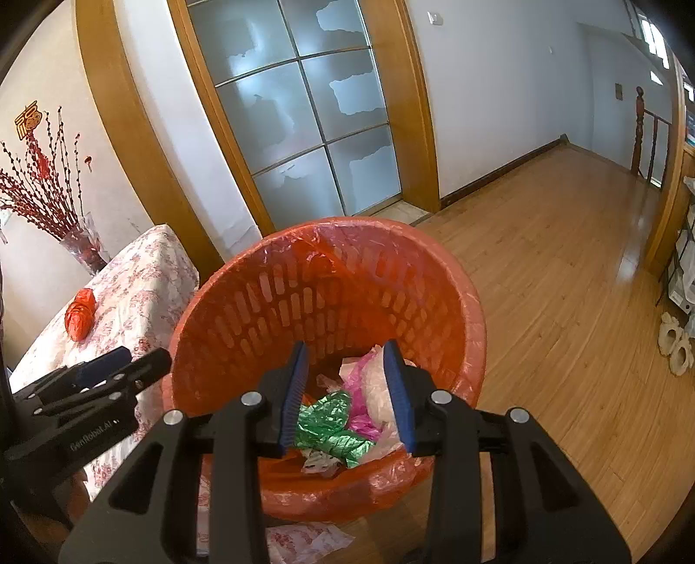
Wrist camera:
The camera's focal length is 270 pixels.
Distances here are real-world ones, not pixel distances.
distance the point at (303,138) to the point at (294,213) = 43.2 cm
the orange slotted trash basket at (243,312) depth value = 31.0 cm
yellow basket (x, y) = not in the image
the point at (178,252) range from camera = 45.6 cm
